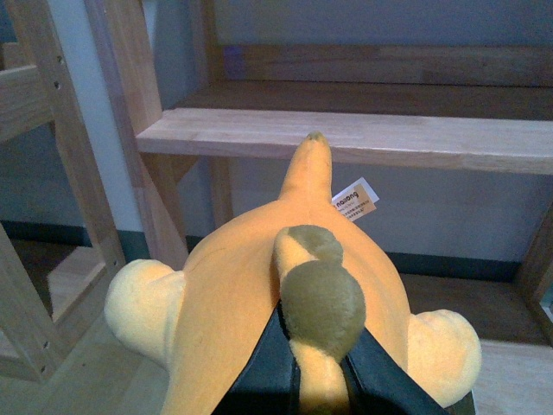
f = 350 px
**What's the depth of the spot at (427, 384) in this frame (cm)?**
14.7 centimeters.

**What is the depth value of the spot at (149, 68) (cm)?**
36.7 centimeters.

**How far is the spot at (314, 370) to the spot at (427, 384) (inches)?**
4.3 inches.

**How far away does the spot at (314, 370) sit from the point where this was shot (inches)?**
2.6 inches.

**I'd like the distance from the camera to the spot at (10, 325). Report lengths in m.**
0.567 meters.

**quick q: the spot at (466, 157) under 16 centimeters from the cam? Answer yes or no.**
No.

